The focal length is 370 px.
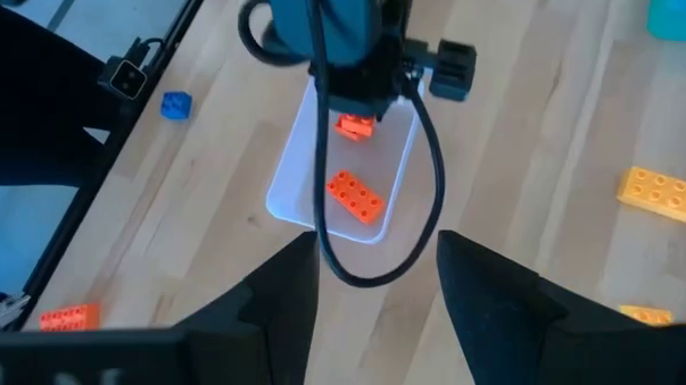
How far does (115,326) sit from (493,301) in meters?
0.518

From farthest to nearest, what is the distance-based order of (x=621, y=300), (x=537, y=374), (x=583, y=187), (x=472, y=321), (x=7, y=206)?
(x=7, y=206) > (x=583, y=187) > (x=621, y=300) > (x=472, y=321) > (x=537, y=374)

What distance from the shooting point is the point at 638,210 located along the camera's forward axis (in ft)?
1.200

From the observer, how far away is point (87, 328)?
0.452 m

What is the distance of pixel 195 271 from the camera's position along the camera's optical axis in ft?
1.496

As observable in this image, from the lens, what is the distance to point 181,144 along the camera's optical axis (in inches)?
20.14

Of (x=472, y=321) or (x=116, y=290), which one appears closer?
(x=472, y=321)

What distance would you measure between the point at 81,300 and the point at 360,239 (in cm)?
37.5

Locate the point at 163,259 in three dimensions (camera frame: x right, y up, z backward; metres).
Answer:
(-0.227, -0.085, -0.471)

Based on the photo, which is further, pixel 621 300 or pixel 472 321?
pixel 621 300

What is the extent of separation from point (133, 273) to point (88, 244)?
88 mm

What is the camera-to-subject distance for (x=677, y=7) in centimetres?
36.3

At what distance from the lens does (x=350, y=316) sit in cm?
40.2

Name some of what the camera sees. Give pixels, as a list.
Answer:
- clear bin (290, 191)

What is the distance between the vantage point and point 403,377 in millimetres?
374

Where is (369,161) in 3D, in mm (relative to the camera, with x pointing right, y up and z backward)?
(31, 37, -444)

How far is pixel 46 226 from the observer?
1199 millimetres

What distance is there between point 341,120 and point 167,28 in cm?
34.4
